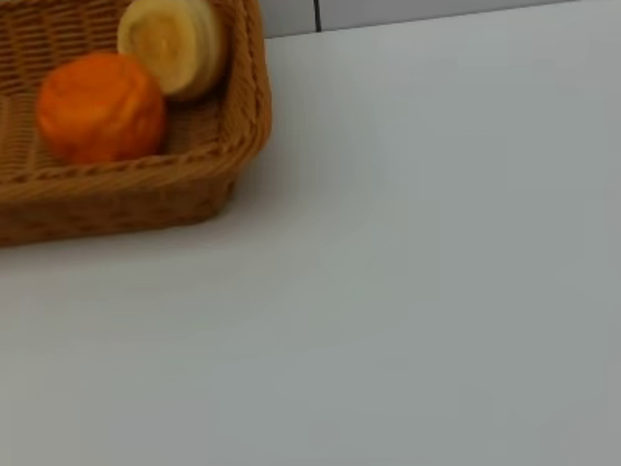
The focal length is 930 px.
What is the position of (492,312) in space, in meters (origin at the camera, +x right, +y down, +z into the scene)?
(0.094, 0.041, 0.483)

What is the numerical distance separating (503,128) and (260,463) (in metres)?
0.283

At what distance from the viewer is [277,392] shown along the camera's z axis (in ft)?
1.495

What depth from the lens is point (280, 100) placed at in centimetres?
63.8

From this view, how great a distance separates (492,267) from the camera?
507 millimetres

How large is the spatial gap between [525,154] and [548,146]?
0.016m

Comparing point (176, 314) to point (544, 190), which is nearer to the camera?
point (176, 314)

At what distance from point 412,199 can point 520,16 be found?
21.6cm

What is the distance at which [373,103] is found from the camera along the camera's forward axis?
24.67 inches

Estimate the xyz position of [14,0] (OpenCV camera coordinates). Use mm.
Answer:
(-188, -147, 606)

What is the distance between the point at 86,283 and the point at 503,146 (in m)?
0.265

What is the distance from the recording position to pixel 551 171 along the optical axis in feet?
1.843

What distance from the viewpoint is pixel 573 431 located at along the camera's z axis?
1.399ft

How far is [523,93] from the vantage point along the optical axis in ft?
2.039

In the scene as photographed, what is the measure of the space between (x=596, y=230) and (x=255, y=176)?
0.670 feet

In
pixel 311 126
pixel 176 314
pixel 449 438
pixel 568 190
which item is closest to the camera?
pixel 449 438

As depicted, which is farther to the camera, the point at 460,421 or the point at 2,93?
the point at 2,93

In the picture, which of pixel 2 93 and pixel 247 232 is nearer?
pixel 247 232

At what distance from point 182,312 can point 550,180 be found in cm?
23.0

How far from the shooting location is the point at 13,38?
0.619 meters

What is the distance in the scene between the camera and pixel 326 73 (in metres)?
0.657

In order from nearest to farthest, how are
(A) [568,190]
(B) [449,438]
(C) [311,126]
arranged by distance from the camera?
(B) [449,438] → (A) [568,190] → (C) [311,126]

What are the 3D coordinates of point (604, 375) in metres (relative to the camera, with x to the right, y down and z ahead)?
(0.141, 0.068, 0.449)
